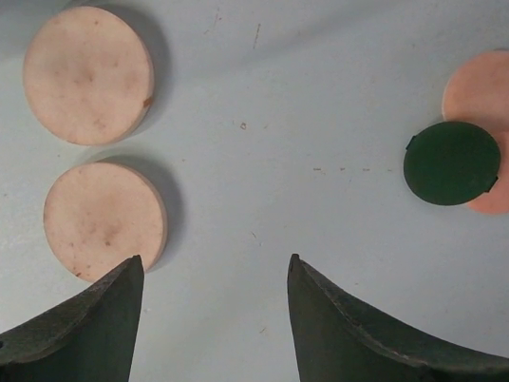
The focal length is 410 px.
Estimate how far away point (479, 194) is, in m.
0.245
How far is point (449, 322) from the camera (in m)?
0.278
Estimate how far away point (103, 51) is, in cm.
26.6
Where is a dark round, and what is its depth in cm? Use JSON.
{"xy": [453, 151], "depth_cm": 24.3}
